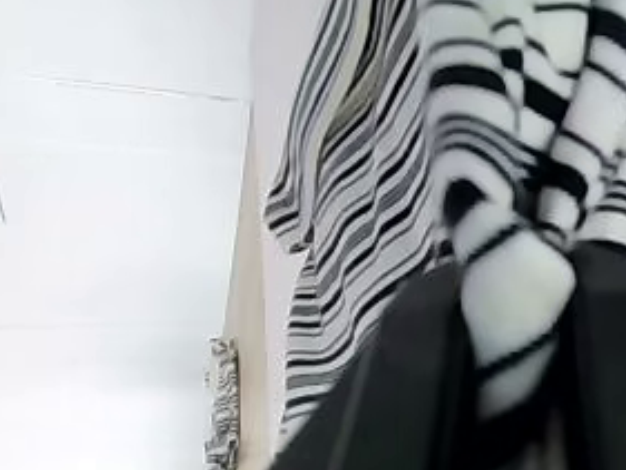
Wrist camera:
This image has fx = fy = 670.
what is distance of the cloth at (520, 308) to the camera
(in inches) That's 2.7 inches.
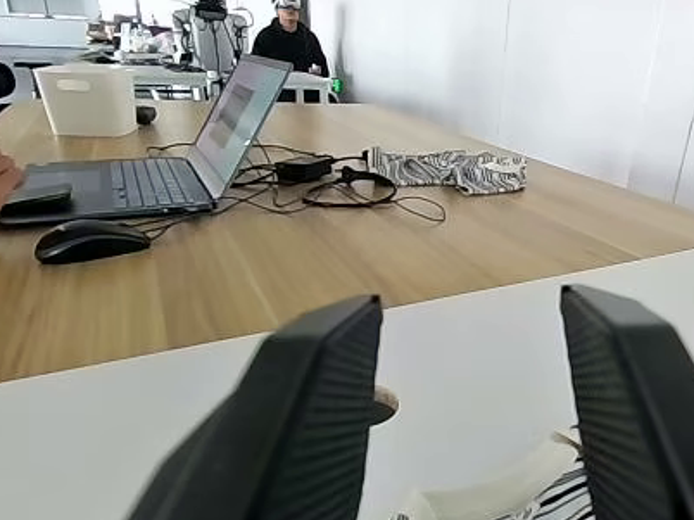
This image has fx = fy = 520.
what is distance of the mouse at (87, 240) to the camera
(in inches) That's 23.9 inches.
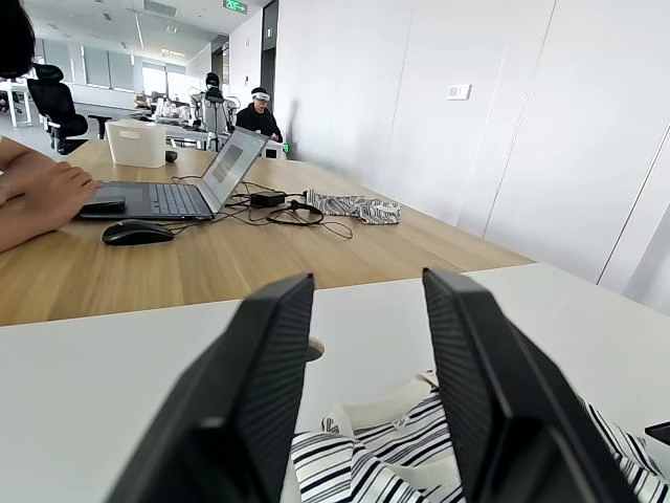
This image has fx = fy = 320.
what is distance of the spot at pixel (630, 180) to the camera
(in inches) That's 41.9 inches.
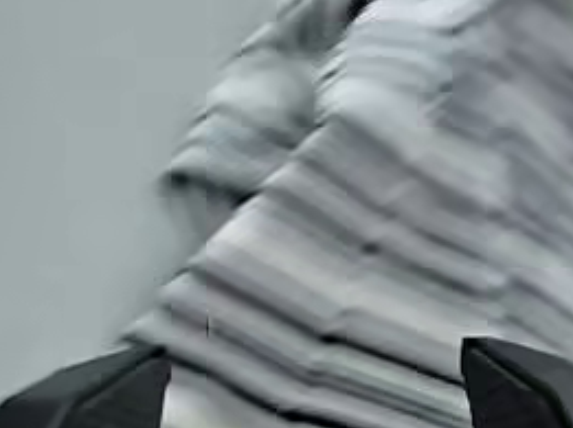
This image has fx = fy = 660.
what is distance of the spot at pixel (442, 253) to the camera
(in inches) That's 5.8 inches.
